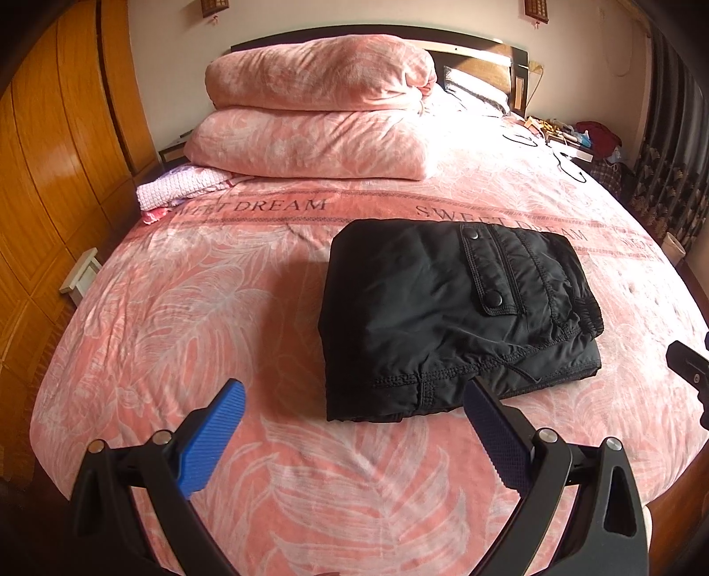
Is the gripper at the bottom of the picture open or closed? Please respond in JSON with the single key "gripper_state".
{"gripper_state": "open"}
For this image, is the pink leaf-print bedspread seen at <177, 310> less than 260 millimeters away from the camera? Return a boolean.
false
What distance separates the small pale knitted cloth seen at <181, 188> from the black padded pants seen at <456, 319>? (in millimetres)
696
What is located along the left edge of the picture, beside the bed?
Glossy orange-brown wooden panelling
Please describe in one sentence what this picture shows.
A gripper with two blue-padded fingers is positioned before a folded black garment on a bed with a pink leaf-patterned cover, with rolled or folded pink bedding stacked toward the headboard.
